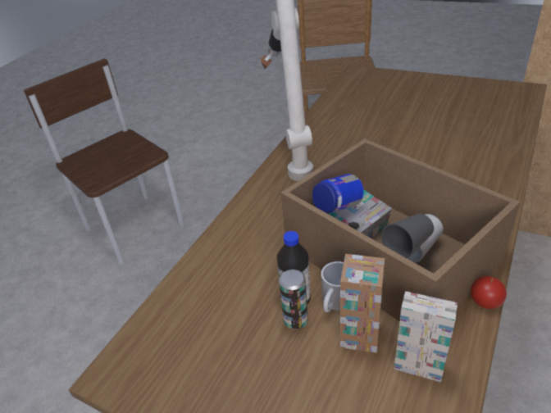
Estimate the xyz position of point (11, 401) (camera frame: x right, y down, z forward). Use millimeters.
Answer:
(-1044, 772, 1876)

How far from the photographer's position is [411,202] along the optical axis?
4.122 feet

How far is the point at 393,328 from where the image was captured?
40.47 inches

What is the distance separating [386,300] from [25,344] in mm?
1745

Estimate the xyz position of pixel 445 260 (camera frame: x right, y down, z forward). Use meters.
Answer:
(0.392, 0.124, 1.160)

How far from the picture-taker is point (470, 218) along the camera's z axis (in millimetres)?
1144

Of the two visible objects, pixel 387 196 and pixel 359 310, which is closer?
pixel 359 310

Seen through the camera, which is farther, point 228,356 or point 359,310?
point 228,356

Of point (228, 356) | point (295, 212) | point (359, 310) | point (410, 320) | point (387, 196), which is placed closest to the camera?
point (410, 320)

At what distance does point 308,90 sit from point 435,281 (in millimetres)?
1998

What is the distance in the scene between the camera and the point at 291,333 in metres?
1.035

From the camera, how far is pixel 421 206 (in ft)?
4.052

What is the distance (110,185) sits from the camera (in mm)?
2180

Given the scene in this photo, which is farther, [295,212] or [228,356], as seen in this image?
[295,212]

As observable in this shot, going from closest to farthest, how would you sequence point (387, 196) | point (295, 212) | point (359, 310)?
point (359, 310)
point (295, 212)
point (387, 196)

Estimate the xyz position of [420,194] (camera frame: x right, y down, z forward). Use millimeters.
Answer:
(352, -29, 1220)

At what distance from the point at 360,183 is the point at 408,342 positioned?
0.412 m

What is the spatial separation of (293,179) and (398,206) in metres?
0.321

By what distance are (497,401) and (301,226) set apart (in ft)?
3.719

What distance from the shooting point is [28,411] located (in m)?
1.836

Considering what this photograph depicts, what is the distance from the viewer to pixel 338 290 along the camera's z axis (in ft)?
3.385

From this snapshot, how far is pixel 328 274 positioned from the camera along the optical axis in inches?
42.98

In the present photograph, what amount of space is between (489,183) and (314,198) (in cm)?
53.2
